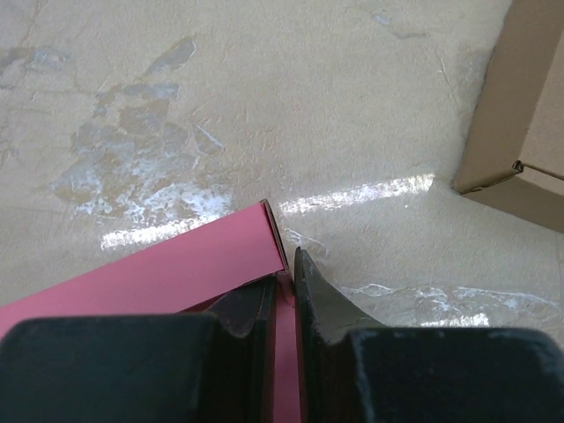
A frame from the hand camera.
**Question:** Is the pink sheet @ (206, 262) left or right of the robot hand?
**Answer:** left

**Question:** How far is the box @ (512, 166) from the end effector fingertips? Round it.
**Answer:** around 0.10 m

